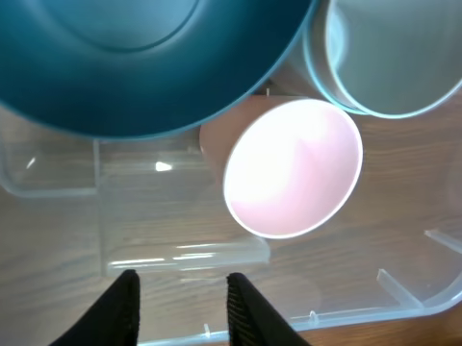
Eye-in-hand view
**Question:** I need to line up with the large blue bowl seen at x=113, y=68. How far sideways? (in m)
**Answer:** left 0.043

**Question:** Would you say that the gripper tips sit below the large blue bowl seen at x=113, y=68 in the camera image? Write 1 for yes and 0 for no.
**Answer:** 1

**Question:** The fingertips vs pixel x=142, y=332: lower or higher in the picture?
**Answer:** higher

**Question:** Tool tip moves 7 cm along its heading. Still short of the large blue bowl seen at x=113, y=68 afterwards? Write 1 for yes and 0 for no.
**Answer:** 1

